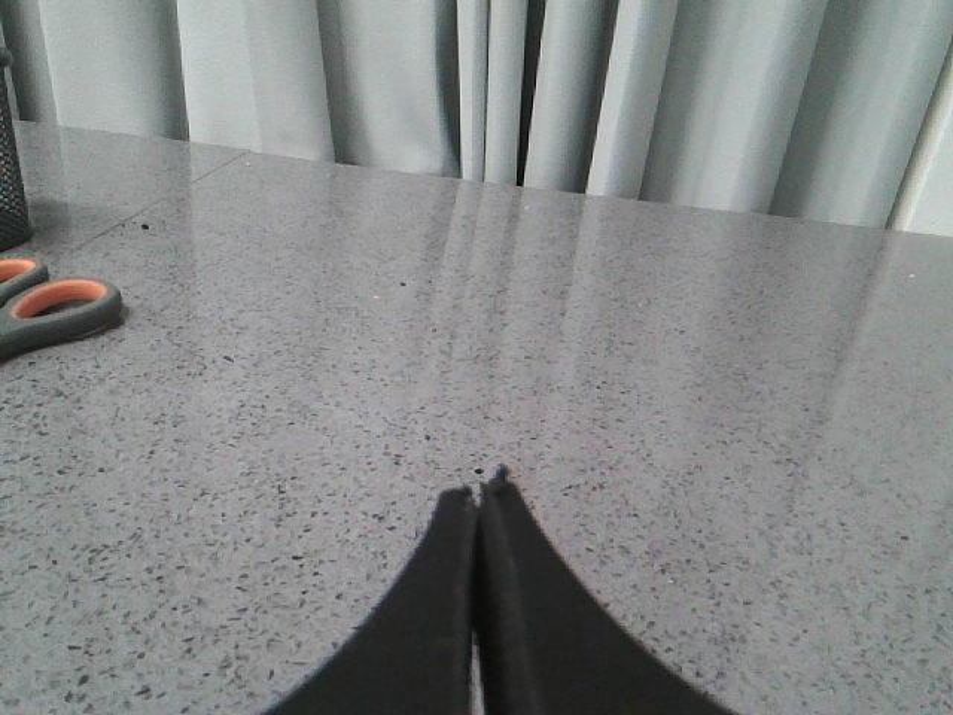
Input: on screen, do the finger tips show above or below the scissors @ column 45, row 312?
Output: Below.
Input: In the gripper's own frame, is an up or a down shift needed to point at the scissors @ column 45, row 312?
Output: Down.
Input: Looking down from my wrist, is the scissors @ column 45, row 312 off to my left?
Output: Yes.
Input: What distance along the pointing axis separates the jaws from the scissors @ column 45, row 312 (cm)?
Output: About 22.1 cm.
